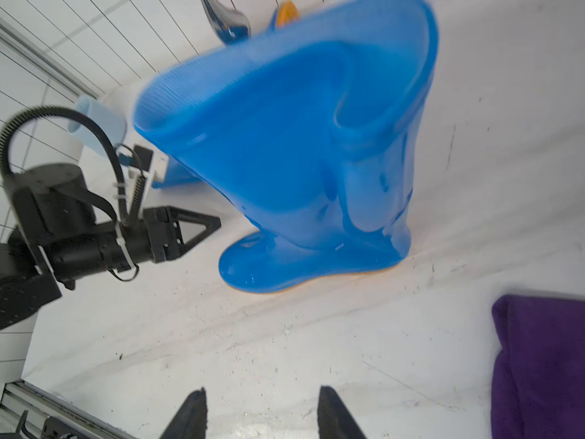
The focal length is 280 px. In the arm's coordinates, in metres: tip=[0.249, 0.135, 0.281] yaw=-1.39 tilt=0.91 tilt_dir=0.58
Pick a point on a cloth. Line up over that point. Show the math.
Cloth: at (582, 386)
Where the gripper would land: (366, 371)
Offset right in the image ≈ 0.170 m
Offset up in the image ≈ -0.005 m
Image right, in the arm's axes = (cos(yaw), sin(yaw)) = (cos(-1.39), sin(-1.39)) = (0.180, -0.984)
Image up, in the arm's axes = (-sin(yaw), cos(yaw)) = (0.984, 0.180)
Move = offset right × image right + offset up × image up = 0.170 × (0.180, -0.984) + (-0.005) × (0.984, 0.180) = (0.026, -0.168) m
Target = tip + move = (0.249, 0.135) + (0.026, -0.168) = (0.275, -0.033) m
Distance to move = √(0.026² + (-0.168)²) = 0.170 m
Lined up to begin with (within 0.02 m)? 0.170 ≥ 0.02, so no
